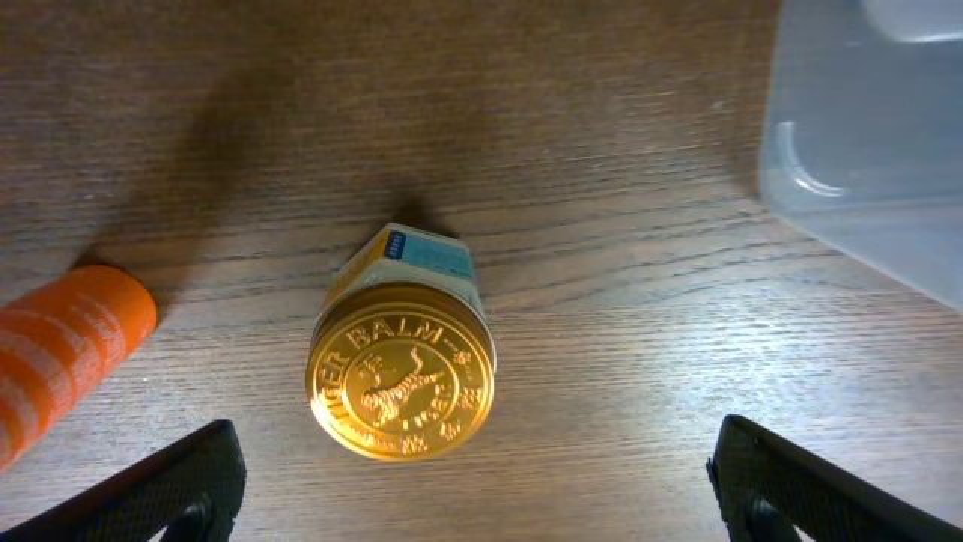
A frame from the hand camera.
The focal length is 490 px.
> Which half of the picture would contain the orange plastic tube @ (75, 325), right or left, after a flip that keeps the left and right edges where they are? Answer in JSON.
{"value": "left"}
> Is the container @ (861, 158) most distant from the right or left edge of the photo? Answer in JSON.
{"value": "left"}
